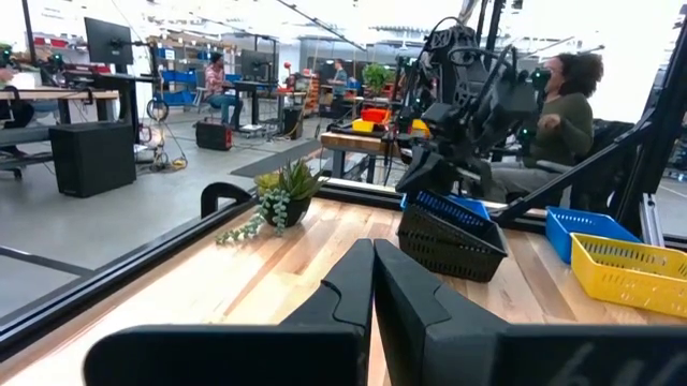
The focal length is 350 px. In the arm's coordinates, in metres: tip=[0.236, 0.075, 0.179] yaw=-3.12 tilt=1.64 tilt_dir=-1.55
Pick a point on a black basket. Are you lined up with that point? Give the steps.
Black basket: at (451, 241)
Where the gripper would land if it went straight down: below the image
Offset right in the image ≈ 0.150 m
Offset up in the image ≈ 0.348 m
Image right, in the arm's axes = (cos(yaw), sin(yaw)) = (cos(-3.12), sin(-3.12)) = (-1.000, -0.022)
Image up, in the arm's axes = (-sin(yaw), cos(yaw)) = (0.022, -1.000)
Move = offset right · image right + offset up · image up = 0.150 · (-1.000, -0.022) + 0.348 · (0.022, -1.000) = (-0.142, -0.351) m
New position = tip + move = (0.236, 0.075) + (-0.142, -0.351) = (0.094, -0.276) m
Distance to move = √((-0.142)² + (-0.351)²) = 0.379 m
Lined up (within 0.02 m)? 0.379 ≥ 0.02, so no
